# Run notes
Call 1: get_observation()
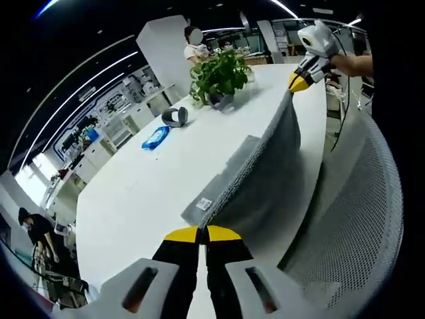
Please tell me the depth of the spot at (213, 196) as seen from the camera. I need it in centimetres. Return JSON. {"answer_cm": 36.0}
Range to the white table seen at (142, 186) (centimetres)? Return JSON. {"answer_cm": 50.7}
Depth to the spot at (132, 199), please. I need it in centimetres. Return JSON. {"answer_cm": 47.8}
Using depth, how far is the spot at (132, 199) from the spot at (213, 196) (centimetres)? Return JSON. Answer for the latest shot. {"answer_cm": 33.5}
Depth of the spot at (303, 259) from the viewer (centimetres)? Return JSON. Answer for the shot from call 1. {"answer_cm": 17.0}
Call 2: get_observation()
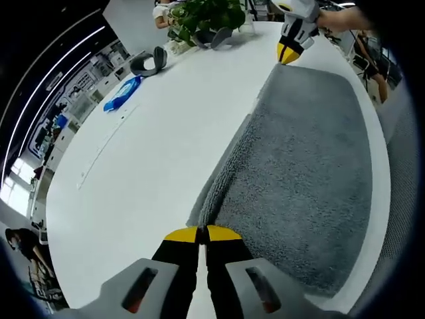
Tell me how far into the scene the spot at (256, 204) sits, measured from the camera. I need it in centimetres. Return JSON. {"answer_cm": 11.5}
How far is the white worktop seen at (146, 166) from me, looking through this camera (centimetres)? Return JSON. {"answer_cm": 19.9}
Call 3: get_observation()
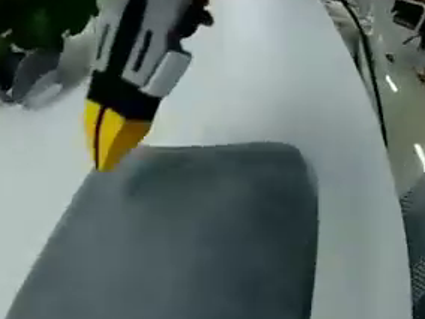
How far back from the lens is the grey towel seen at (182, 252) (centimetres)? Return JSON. {"answer_cm": 19.9}
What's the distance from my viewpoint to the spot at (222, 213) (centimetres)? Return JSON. {"answer_cm": 21.8}
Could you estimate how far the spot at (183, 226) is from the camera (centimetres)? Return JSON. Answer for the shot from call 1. {"answer_cm": 32.7}
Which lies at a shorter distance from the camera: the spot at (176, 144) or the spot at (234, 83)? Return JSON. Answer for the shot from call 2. {"answer": "spot at (176, 144)"}
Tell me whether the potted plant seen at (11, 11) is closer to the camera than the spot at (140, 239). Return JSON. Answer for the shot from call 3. {"answer": false}
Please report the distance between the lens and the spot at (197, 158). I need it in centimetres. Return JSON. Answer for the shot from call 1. {"answer_cm": 50.0}
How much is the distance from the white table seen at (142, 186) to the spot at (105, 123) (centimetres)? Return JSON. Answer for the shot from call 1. {"answer_cm": 260.7}
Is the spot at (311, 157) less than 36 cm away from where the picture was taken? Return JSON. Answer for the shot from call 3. {"answer": true}
